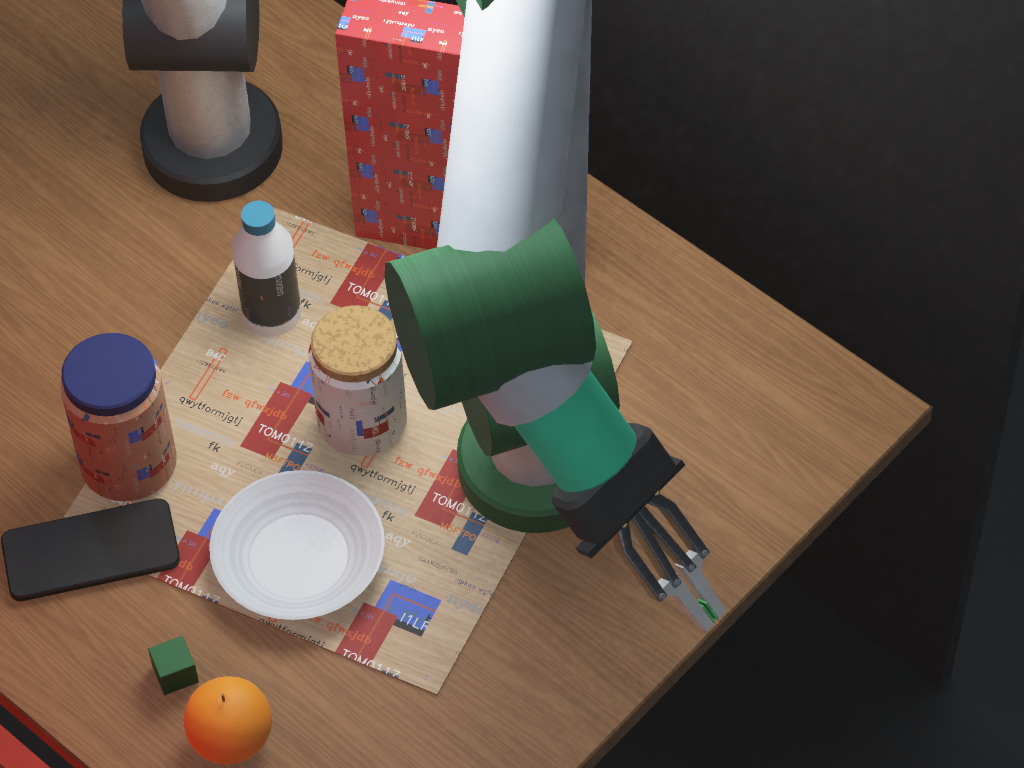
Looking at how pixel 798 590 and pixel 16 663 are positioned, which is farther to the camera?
pixel 798 590

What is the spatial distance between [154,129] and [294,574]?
51.1 centimetres

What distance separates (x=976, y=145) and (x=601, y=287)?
39.8 cm

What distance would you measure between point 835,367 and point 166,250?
25.42 inches

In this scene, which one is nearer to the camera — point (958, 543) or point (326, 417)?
point (326, 417)

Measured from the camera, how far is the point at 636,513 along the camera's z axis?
2135mm

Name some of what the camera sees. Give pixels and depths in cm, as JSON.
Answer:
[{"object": "block", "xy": [173, 665], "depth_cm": 254.9}, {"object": "jar", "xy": [357, 380], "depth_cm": 260.3}]

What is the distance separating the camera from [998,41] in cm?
249.1

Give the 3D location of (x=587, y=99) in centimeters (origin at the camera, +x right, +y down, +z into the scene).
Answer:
(5.7, -21.3, 223.3)

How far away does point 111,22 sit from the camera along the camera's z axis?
301.0 centimetres

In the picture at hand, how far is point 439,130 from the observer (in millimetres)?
2685

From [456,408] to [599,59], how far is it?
433mm

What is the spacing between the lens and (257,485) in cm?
265.9

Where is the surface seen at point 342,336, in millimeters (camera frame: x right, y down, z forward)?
(-149, -42, 2618)

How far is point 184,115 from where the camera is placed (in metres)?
2.814

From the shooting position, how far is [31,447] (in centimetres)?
271.8

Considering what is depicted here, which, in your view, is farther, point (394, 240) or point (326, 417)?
point (394, 240)

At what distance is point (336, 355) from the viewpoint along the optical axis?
2.607 metres
